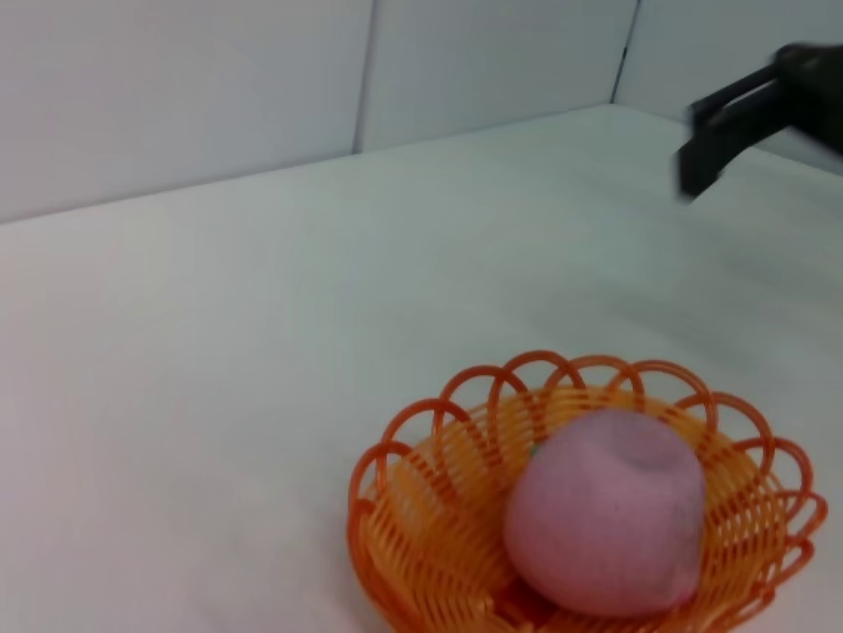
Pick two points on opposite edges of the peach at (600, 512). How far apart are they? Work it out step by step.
True size ≈ 5.9 cm
Edges: (507, 506), (705, 520)
Size in pixels = √((705 − 507)² + (520 − 506)²) = 198 px
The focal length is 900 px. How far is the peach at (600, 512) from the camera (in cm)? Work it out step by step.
Distance = focal length × true size / size in pixels = 900 × 5.9 / 198 = 26.8 cm
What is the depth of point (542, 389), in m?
0.34
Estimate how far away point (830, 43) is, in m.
0.78
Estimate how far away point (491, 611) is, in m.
0.27
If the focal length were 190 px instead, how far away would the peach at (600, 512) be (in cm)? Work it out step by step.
Distance = focal length × true size / size in pixels = 190 × 5.9 / 198 = 5.7 cm
